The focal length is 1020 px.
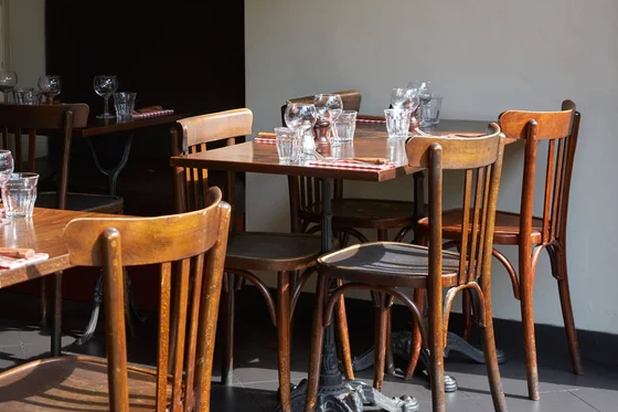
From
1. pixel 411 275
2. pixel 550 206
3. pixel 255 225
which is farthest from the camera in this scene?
pixel 255 225

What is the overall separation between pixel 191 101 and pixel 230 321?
2388mm

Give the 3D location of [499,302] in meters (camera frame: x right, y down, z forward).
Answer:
(0.77, 0.39, 4.13)

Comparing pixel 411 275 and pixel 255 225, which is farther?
pixel 255 225

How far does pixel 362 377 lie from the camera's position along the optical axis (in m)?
3.71

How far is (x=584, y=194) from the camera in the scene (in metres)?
3.95

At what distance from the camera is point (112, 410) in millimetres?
1839

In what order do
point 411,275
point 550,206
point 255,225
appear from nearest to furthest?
point 411,275 < point 550,206 < point 255,225

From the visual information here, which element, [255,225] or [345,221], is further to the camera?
[255,225]

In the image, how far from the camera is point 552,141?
3.49 meters

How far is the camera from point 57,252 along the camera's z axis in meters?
2.02

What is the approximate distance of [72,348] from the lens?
405cm

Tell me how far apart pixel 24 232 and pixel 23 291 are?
2747 millimetres

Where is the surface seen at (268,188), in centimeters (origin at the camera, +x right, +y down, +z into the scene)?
(-18, -8, 454)

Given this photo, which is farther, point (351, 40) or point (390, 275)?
point (351, 40)

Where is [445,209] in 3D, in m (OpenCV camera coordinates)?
(0.56, 0.01, 4.19)

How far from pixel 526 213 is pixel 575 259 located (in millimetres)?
687

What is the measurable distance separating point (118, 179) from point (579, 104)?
103 inches

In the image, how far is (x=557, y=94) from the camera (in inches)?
155

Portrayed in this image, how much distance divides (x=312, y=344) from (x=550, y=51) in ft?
5.34

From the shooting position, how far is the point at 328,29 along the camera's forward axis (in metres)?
4.34

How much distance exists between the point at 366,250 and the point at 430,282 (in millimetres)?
412

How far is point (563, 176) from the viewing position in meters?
3.70
